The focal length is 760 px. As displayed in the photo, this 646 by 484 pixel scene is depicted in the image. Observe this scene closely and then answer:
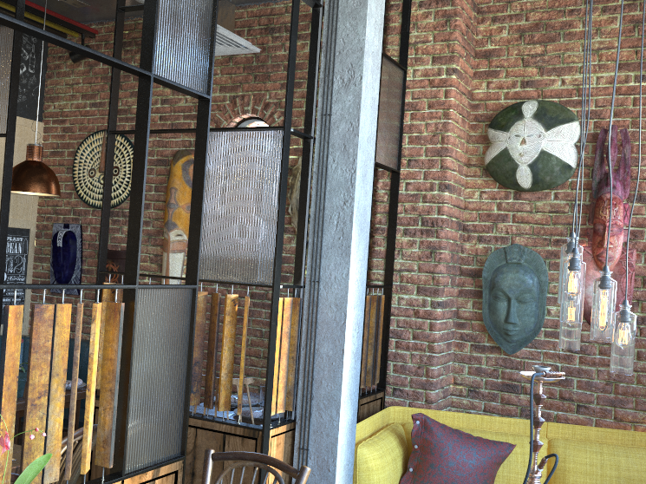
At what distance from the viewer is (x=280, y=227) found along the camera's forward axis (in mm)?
3176

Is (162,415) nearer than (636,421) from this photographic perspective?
Yes

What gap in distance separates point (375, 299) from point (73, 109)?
3.25 meters

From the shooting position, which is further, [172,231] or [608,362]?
[172,231]

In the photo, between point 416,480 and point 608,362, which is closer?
point 416,480

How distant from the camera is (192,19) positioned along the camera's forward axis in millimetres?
2576

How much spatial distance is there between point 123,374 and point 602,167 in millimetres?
2994

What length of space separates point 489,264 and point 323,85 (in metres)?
1.67

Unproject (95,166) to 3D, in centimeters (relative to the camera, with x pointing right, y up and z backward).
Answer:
(-177, 59, -585)

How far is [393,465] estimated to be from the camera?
3.76 m

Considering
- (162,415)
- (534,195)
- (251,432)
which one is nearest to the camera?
(162,415)

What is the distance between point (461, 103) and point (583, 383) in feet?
5.65

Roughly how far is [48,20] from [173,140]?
123cm

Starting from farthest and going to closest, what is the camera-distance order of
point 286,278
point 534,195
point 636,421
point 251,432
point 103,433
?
1. point 286,278
2. point 534,195
3. point 636,421
4. point 251,432
5. point 103,433

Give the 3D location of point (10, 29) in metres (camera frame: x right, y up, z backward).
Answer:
(-1.64, 1.11, -3.92)

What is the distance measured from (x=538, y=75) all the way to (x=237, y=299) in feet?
7.79

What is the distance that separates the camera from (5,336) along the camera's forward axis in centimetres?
191

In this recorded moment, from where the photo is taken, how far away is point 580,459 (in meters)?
3.96

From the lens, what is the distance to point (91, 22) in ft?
19.7

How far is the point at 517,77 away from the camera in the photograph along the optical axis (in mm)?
4564

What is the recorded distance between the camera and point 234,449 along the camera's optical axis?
10.5 ft

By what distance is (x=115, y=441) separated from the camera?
2.35 m

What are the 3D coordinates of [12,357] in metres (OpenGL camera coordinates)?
(-0.80, -0.30, -1.94)
